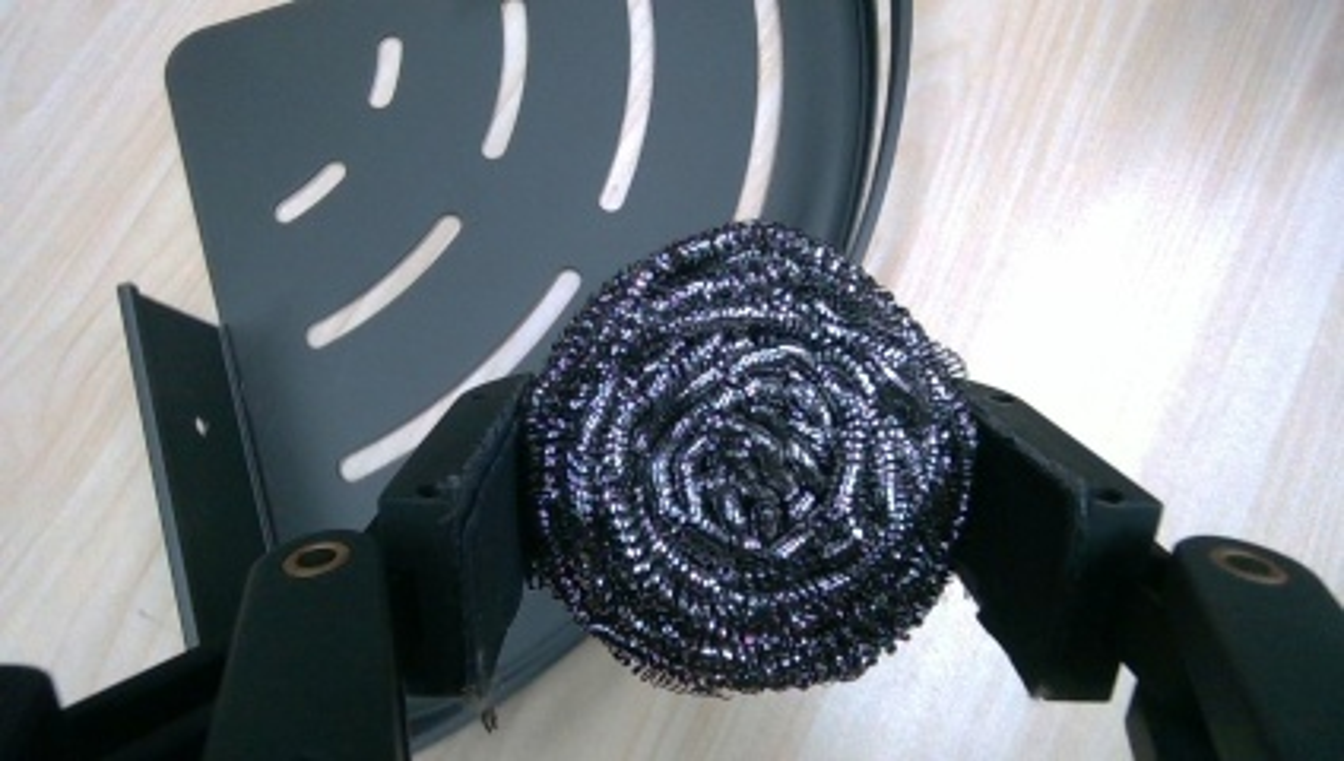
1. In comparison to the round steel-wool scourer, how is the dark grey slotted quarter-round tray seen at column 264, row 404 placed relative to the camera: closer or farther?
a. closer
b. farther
b
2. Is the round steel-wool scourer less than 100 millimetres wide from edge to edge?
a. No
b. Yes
b
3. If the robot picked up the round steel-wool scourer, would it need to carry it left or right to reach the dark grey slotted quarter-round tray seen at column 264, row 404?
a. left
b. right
a
